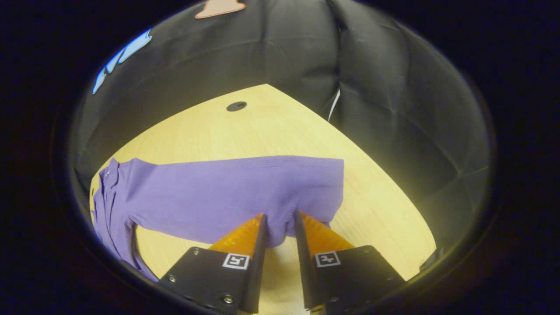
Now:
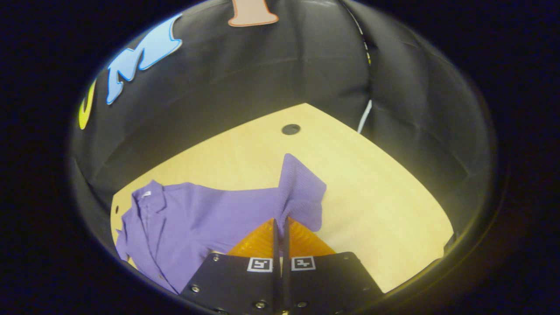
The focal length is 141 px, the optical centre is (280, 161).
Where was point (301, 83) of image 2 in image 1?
[260, 64]
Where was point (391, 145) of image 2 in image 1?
[361, 131]
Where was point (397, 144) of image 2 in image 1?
[368, 130]
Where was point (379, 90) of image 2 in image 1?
[348, 71]
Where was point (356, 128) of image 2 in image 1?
[323, 113]
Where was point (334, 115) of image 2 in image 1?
[297, 96]
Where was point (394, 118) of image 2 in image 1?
[365, 100]
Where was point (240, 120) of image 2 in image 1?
[197, 100]
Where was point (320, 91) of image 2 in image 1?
[282, 71]
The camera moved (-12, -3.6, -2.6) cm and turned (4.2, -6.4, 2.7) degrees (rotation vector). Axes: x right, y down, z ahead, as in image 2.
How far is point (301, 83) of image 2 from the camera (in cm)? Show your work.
In image 1: (260, 64)
Lens distortion: too large to triangulate
Depth by eye: about 45.1 cm
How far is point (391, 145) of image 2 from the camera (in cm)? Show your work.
In image 1: (361, 131)
Lens distortion: too large to triangulate
Depth by eye: about 47.5 cm
